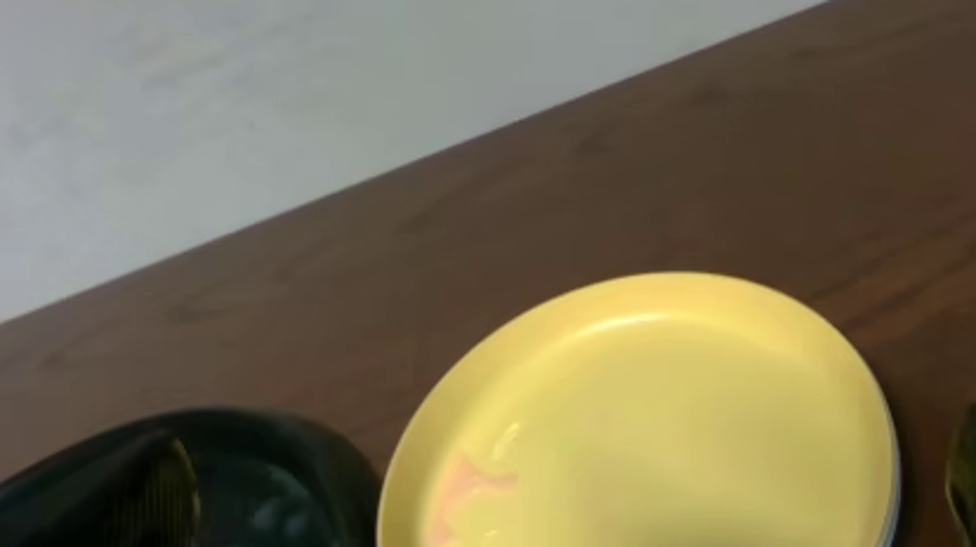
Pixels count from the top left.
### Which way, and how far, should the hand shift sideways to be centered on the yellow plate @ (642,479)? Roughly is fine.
Around 3 centimetres right.

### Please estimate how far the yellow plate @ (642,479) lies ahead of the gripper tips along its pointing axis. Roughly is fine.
Estimated 15 centimetres.

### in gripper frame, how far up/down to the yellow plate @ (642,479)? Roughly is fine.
Move the gripper 15 centimetres down.

